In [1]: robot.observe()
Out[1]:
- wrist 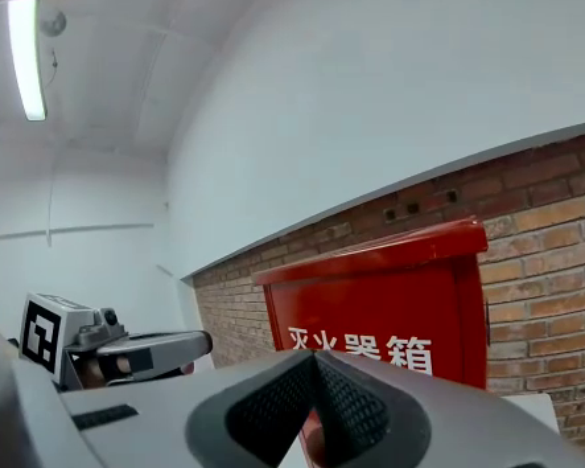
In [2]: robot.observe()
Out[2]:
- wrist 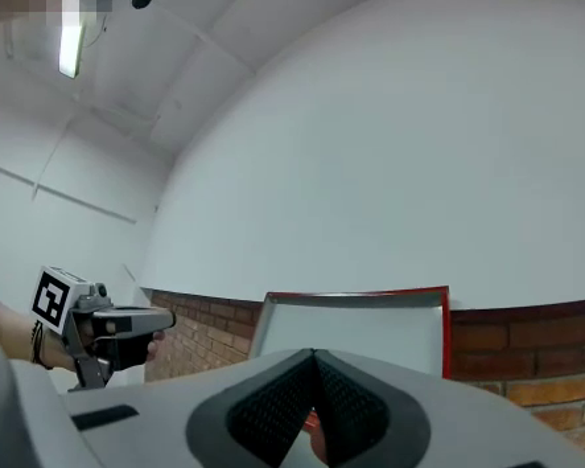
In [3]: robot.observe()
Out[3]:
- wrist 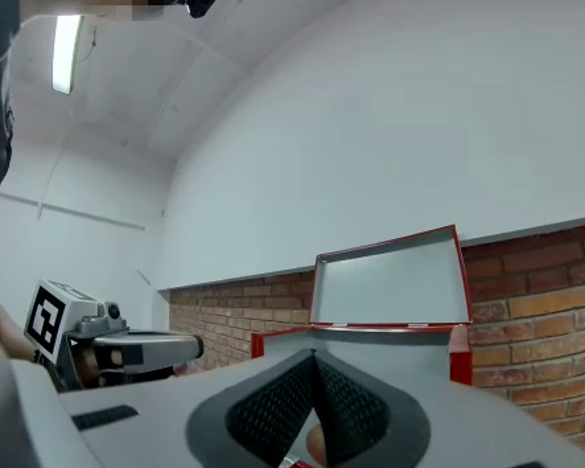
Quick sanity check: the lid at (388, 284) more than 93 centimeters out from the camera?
no
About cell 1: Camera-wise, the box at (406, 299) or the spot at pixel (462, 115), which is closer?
the box at (406, 299)
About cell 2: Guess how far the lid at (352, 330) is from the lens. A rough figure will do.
30 centimeters
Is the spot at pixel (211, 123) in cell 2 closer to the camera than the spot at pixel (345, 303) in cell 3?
no
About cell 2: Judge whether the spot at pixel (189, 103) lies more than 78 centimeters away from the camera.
yes
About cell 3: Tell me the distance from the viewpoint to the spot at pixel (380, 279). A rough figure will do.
42 centimeters
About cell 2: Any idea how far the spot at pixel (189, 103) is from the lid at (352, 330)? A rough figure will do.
235 centimeters
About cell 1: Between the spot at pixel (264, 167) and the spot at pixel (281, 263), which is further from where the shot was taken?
the spot at pixel (281, 263)
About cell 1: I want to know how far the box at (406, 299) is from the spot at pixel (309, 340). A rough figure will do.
17 centimeters
